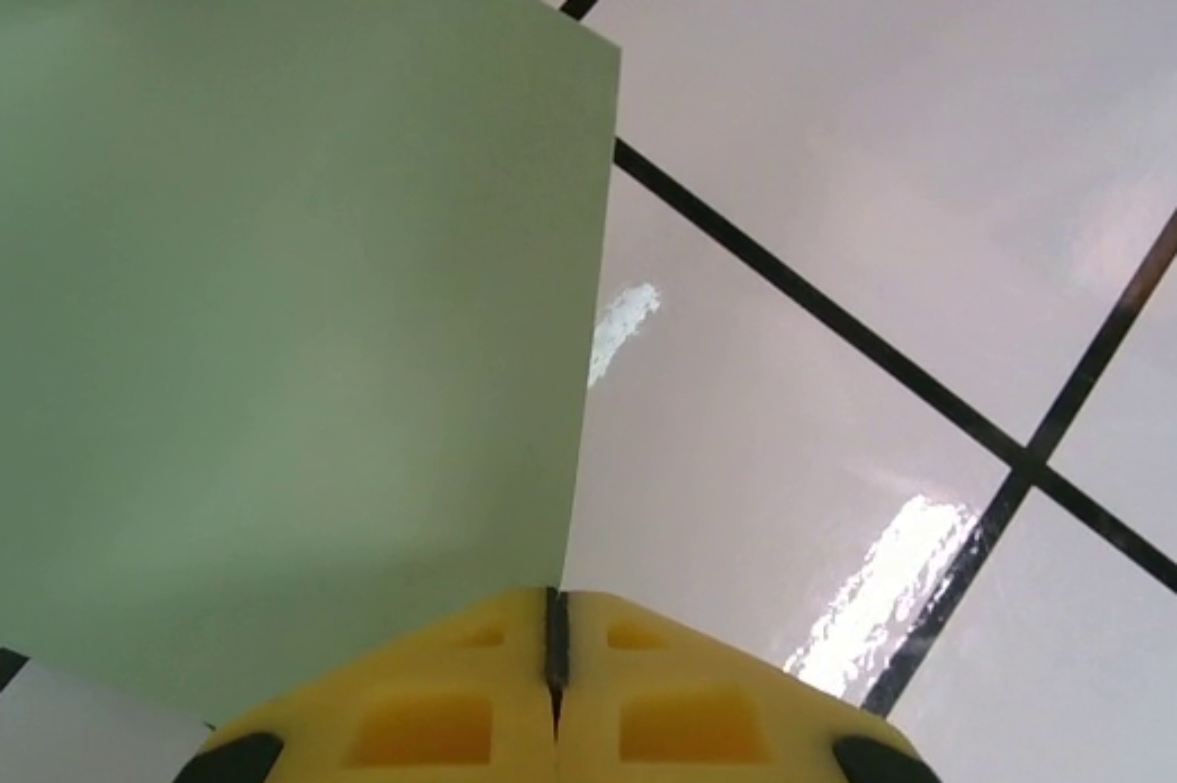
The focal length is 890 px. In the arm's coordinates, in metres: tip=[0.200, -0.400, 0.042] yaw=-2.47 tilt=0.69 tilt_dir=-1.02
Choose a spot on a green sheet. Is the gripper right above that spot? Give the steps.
Green sheet: pixel (217, 219)
Going straight down, the gripper lands at: (532, 608)
Error right in the image ≈ -0.047 m
Error up in the image ≈ 0.055 m
Image right, in the arm's axes = (cos(yaw), sin(yaw)) = (cos(-2.47), sin(-2.47)) = (-0.783, -0.622)
Image up, in the arm's axes = (-sin(yaw), cos(yaw)) = (0.622, -0.783)
Move = error right × image right + error up × image up = -0.047 × (-0.783, -0.622) + 0.055 × (0.622, -0.783) = (0.071, -0.014) m
New position = tip + move = (0.200, -0.400) + (0.071, -0.014) = (0.271, -0.414) m
Length of the move = √(0.071² + (-0.014)²) = 0.072 m
Lined up (within 0.02 m)? 0.072 ≥ 0.02, so no
